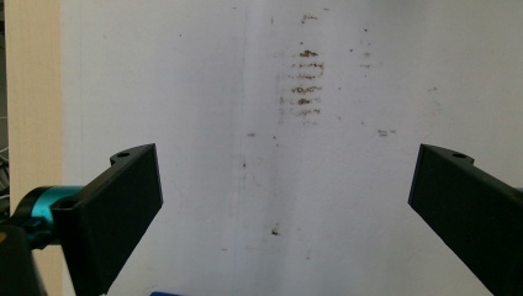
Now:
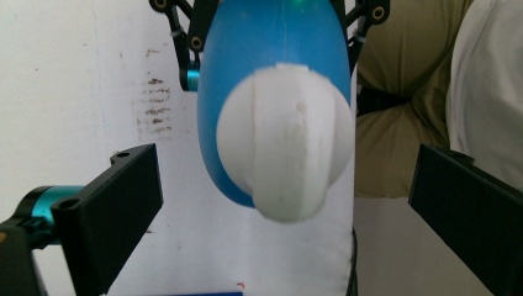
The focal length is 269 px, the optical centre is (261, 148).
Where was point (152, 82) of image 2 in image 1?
[304, 54]
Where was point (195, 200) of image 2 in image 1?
[336, 203]
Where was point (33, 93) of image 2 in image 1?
[174, 60]
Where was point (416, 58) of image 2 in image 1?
out of view
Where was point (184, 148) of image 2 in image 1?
[332, 137]
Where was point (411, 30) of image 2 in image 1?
out of view
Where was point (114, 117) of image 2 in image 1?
[254, 93]
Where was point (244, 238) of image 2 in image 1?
[392, 260]
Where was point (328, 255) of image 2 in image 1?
out of view
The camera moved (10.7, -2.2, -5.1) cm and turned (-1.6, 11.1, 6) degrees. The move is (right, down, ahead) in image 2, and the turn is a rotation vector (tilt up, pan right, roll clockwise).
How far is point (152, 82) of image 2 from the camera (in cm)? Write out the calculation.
Same point in image 1: (304, 54)
Lens distortion: small
Without the rotation = (304, 54) rotated by (1.6, -11.1, -6) degrees = (241, 45)
Parallax in x = 241 − 152 = 89 px
Pixels from centre = 241 − 261 = -20 px
Depth = (focal length × move right − pixels from centre × move ahead) ÷ parallax = (269 × 10.7 − (-20) × (-5.1)) ÷ 89 = (2878.3 − 102) ÷ 89 = 2776.3 ÷ 89 = 31.2 cm
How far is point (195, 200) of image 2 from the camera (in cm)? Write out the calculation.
Same point in image 1: (336, 203)
Lens distortion: small
Without the rotation = (336, 203) rotated by (1.6, -11.1, -6) degrees = (287, 188)
Parallax in x = 287 − 195 = 92 px
Pixels from centre = 287 − 261 = 26 px
Depth = (focal length × move right − pixels from centre × move ahead) ÷ parallax = (269 × 10.7 − 26 × (-5.1)) ÷ 92 = (2878.3 − (-132.6)) ÷ 92 = 3010.9 ÷ 92 = 32.7 cm
